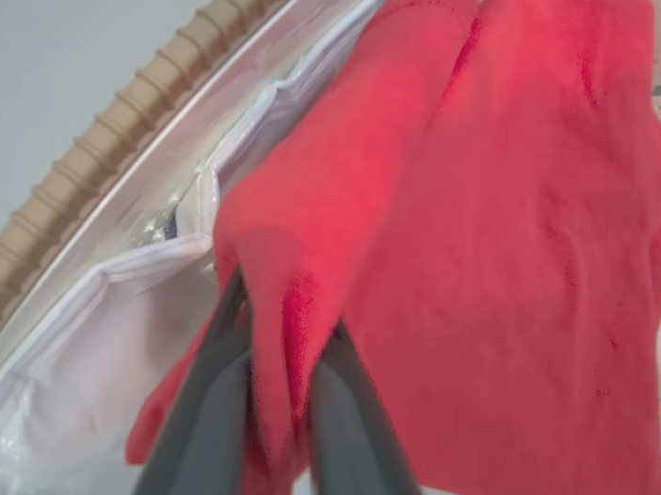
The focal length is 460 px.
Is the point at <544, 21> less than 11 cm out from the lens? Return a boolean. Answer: false
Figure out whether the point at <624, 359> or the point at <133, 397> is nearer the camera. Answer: the point at <133, 397>
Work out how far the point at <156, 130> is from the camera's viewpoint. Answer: roughly 11.4 cm
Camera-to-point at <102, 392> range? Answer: roughly 11.8 cm
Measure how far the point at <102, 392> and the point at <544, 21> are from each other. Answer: roughly 19.3 cm
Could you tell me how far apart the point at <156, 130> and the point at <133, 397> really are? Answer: roughly 7.5 cm
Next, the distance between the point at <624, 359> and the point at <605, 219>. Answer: roughly 5.2 cm
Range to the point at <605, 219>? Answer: roughly 18.4 cm
